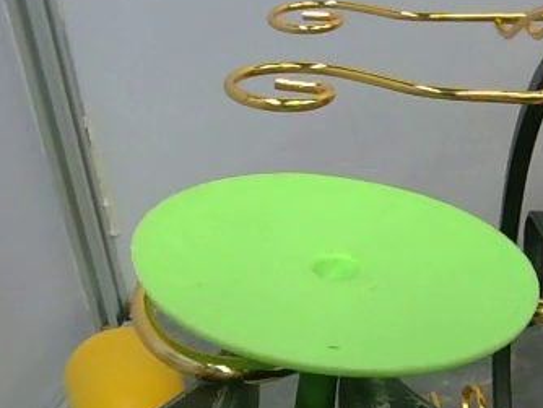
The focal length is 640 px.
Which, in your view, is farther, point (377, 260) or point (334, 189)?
point (334, 189)

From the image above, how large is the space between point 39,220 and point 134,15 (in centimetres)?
20.3

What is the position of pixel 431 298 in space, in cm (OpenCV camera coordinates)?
(2.8, 1.6, 10.7)

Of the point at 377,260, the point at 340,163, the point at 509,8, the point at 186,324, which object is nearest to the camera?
the point at 186,324

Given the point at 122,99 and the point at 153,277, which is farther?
the point at 122,99

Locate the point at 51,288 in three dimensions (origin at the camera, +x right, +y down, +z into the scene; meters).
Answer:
(-0.209, 0.081, 0.610)

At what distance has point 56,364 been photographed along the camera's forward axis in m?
0.612

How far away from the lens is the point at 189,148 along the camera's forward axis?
0.601 m

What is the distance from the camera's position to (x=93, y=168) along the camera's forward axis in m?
0.635

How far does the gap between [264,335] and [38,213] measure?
0.542 meters

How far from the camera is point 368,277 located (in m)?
0.114

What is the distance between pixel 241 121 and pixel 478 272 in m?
0.474

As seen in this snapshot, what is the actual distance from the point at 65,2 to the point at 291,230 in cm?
52.3

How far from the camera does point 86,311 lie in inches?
26.23

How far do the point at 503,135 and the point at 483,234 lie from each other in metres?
0.414

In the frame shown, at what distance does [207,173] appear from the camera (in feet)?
1.989

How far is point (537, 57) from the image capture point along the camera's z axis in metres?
0.482

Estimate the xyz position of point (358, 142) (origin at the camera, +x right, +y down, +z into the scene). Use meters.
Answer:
(0.075, -0.052, 0.550)

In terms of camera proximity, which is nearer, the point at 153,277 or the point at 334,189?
the point at 153,277

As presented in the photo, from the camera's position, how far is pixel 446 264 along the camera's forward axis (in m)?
0.117

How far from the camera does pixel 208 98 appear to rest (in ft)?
1.892

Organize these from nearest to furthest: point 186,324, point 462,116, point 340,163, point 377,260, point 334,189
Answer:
1. point 186,324
2. point 377,260
3. point 334,189
4. point 462,116
5. point 340,163

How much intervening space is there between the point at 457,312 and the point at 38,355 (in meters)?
0.556
